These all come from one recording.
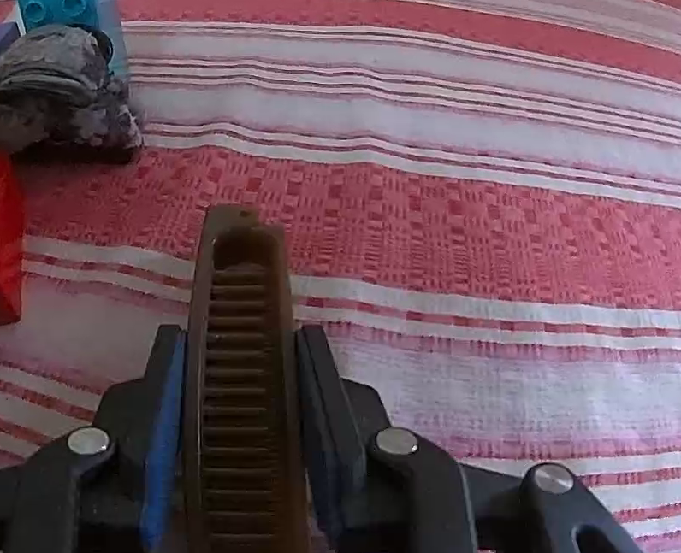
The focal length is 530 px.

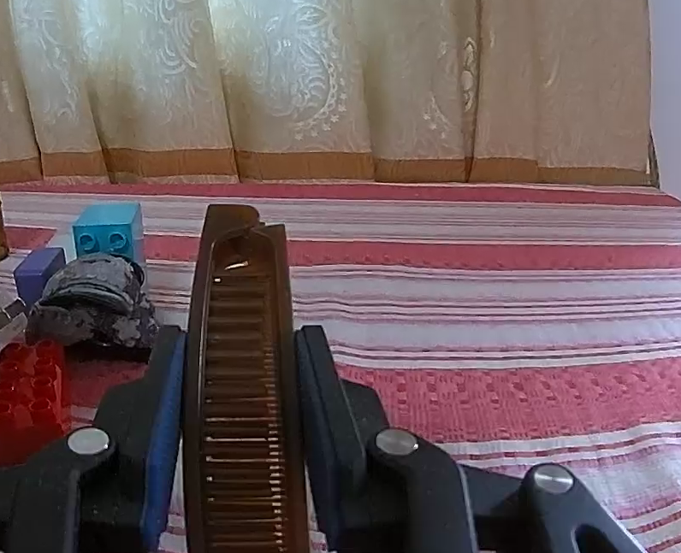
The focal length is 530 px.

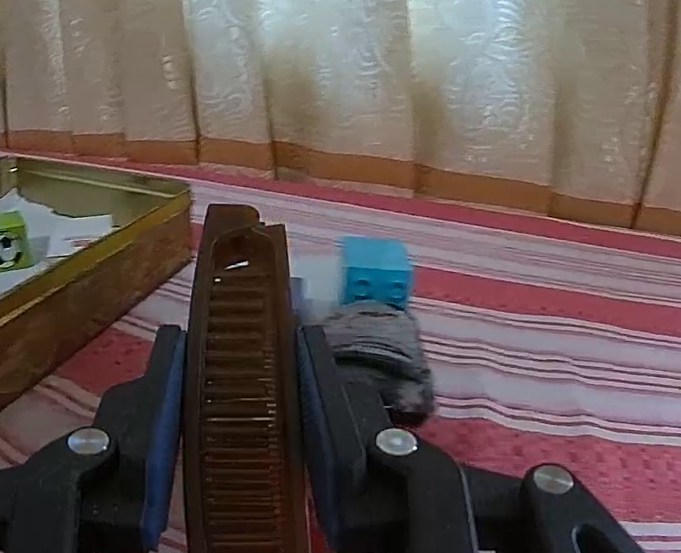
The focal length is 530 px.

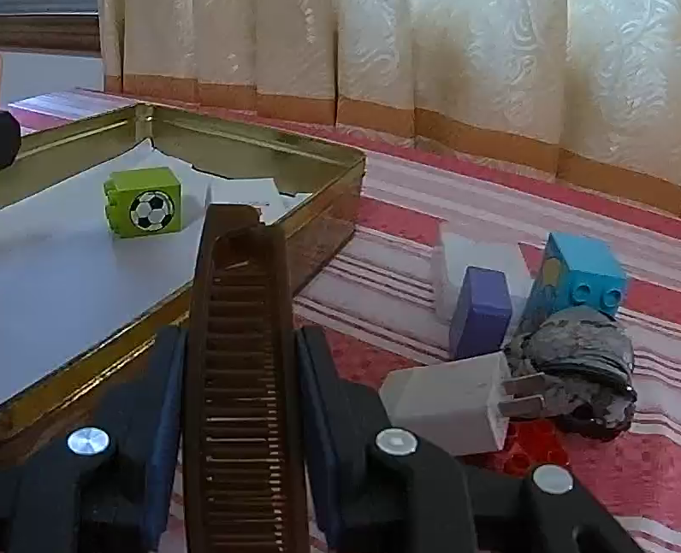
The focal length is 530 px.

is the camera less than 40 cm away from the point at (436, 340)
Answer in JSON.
{"estimate": true}
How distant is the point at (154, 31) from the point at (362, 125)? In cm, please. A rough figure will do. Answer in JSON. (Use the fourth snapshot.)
{"estimate_cm": 29}
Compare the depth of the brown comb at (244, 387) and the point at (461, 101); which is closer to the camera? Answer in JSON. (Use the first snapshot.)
{"estimate": "brown comb at (244, 387)"}
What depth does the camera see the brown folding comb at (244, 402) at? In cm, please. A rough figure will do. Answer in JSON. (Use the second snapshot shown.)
{"estimate_cm": 11}
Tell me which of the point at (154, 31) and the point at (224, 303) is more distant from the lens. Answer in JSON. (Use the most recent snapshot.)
{"estimate": "point at (154, 31)"}
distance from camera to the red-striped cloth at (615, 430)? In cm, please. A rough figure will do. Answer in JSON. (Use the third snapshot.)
{"estimate_cm": 23}
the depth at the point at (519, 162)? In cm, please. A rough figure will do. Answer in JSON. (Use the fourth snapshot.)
{"estimate_cm": 51}
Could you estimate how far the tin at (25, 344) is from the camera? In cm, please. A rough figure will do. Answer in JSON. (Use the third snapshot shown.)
{"estimate_cm": 20}
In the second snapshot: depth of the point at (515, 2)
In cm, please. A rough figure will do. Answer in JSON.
{"estimate_cm": 48}
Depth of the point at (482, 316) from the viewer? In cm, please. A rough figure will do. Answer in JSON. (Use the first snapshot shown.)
{"estimate_cm": 15}
